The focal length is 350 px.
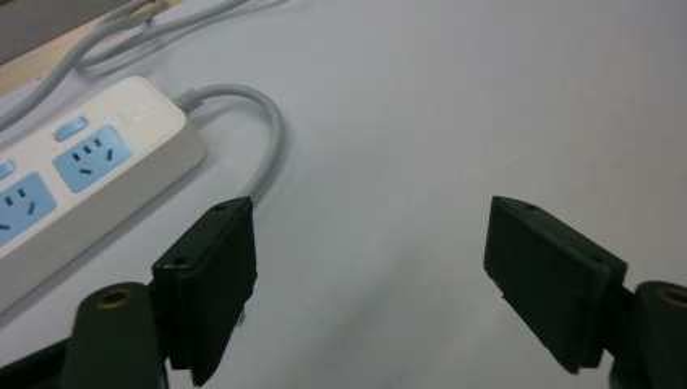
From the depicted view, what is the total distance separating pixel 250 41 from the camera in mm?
274

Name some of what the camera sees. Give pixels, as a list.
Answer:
- grey cable [271,146]

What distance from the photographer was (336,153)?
20.5cm

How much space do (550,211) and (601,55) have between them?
0.438ft

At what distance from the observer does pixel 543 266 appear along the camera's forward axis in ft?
0.250

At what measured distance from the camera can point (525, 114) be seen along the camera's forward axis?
20.7cm

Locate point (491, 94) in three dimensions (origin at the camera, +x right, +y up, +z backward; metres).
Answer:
(0.094, 0.062, -0.219)

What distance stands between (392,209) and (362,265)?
3.4 centimetres

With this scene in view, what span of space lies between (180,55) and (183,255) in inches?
10.07

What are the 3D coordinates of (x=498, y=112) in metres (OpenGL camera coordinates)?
(0.094, 0.049, -0.211)

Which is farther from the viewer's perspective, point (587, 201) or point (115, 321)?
point (587, 201)

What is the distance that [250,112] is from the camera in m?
0.230

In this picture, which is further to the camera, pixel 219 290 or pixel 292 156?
pixel 292 156

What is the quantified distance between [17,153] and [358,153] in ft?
0.622

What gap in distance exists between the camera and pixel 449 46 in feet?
0.818

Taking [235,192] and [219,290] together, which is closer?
[219,290]

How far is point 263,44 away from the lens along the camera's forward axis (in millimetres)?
270

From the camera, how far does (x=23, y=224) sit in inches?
6.50
